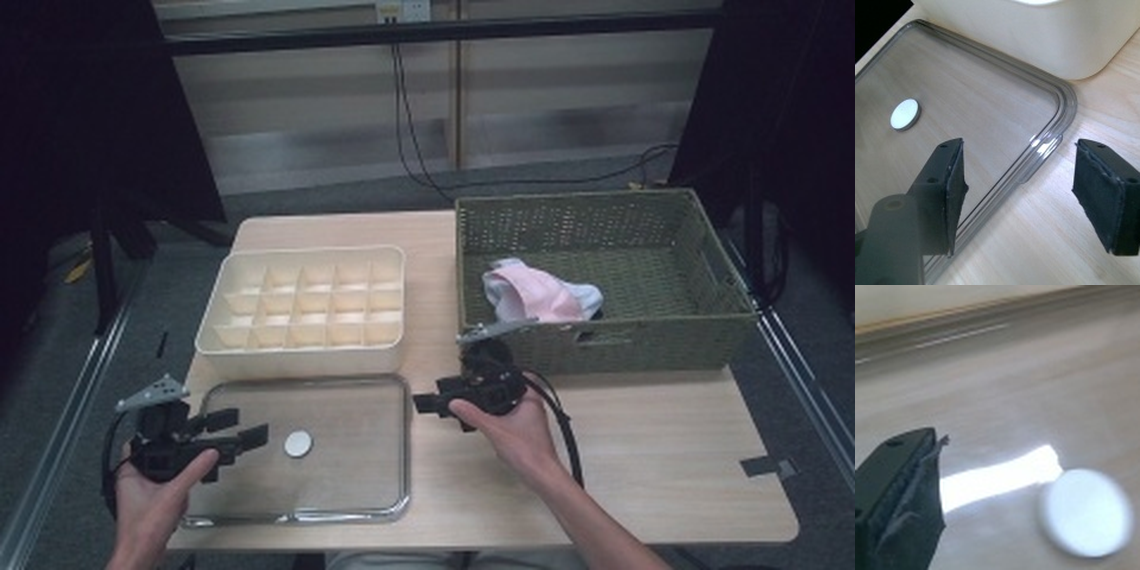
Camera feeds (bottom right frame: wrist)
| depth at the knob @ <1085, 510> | 18.1 centimetres. |
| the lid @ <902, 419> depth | 18.8 centimetres. |
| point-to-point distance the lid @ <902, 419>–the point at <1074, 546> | 8.0 centimetres. |
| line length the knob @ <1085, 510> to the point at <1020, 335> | 9.1 centimetres. |
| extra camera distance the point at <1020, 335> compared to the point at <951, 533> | 5.8 centimetres. |
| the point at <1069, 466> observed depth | 19.6 centimetres. |
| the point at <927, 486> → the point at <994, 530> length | 8.4 centimetres. |
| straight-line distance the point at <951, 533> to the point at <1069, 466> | 5.7 centimetres. |
